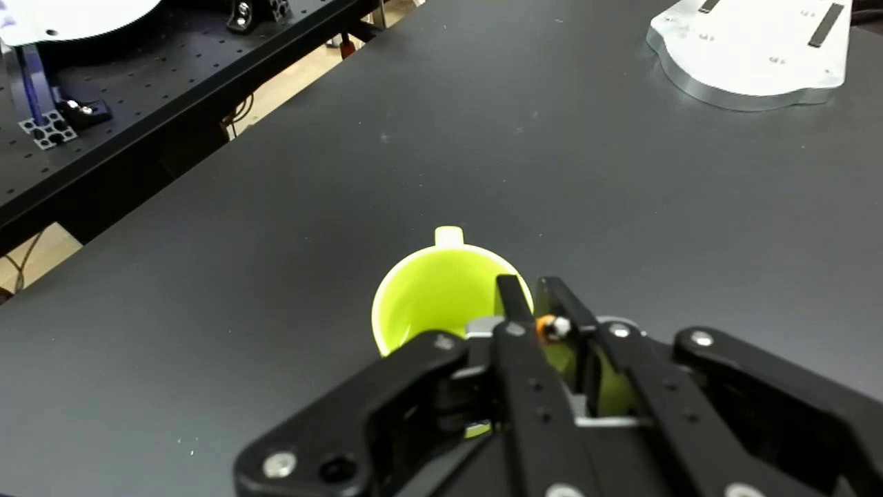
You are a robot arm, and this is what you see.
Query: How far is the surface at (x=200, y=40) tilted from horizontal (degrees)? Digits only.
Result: 0
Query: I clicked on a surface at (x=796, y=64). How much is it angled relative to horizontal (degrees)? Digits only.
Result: 0
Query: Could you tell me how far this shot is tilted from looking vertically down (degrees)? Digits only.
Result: 35
